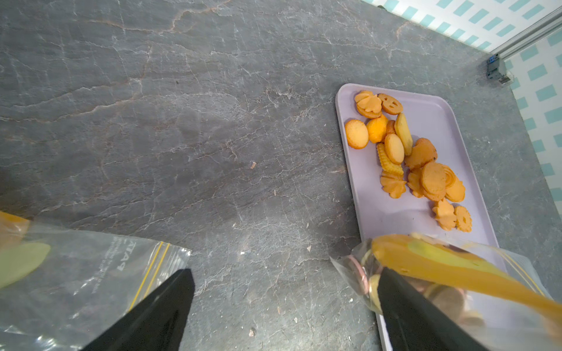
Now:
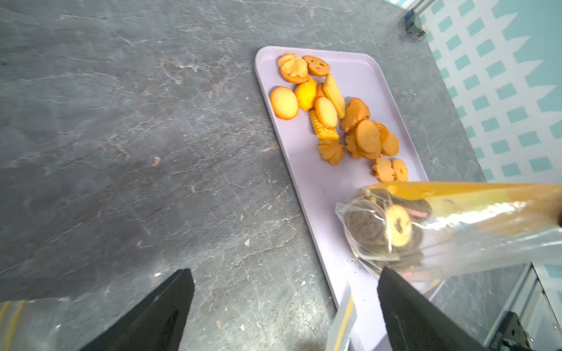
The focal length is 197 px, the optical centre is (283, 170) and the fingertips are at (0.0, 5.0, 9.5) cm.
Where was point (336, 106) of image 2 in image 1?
[404, 144]
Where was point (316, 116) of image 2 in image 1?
[384, 150]
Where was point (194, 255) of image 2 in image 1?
[268, 246]
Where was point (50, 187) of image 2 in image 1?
[189, 170]
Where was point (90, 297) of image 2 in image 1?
[200, 255]
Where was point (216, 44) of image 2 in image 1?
[307, 78]
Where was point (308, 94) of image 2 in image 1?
[378, 129]
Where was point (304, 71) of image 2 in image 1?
[378, 108]
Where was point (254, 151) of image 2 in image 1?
[325, 171]
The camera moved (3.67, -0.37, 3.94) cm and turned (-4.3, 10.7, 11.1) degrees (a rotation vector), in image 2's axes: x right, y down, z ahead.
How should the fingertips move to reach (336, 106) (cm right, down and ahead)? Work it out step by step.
Match in image 1: (404, 144)
Lens distortion: small
Corrected for the turn = (404, 144) rotated by (4.3, -10.7, -11.1) degrees = (352, 114)
Shift in x = 352 − 336 = 16 px
Pixels from centre = 352 − 283 = 69 px
Depth = (focal length × move right − pixels from centre × move ahead) / shift = (197 × 3.67 − 69 × 3.94) / 16 = (722.99 − 271.86) / 16 = 451.13 / 16 = 28.2 cm
Right of the camera ≈ 7.6 cm
Down from the camera ≈ -8.5 cm
From the fingertips = (right, down, depth) − fingertips = (7.6, -8.5, 28.2) − (0.0, 5.0, 9.5) = (7.6, -13.5, 18.7) cm
Between the fingers? no
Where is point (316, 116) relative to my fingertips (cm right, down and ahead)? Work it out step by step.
Match in image 1: (384, 150)
Lens distortion: small
Corrected for the turn = (384, 150) rotated by (4.3, -10.7, -11.1) degrees = (336, 122)
Shift in x = 336 − 316 = 20 px
Pixels from centre = 336 − 283 = 53 px
Depth = (focal length × move right − pixels from centre × move ahead) / shift = (197 × 3.67 − 53 × 3.94) / 20 = (722.99 − 208.82) / 20 = 514.17 / 20 = 25.7 cm
Right of the camera ≈ 4.3 cm
Down from the camera ≈ -6.5 cm
From the fingertips = (right, down, depth) − fingertips = (4.3, -6.5, 25.7) − (0.0, 5.0, 9.5) = (4.3, -11.5, 16.2) cm
Between the fingers? no
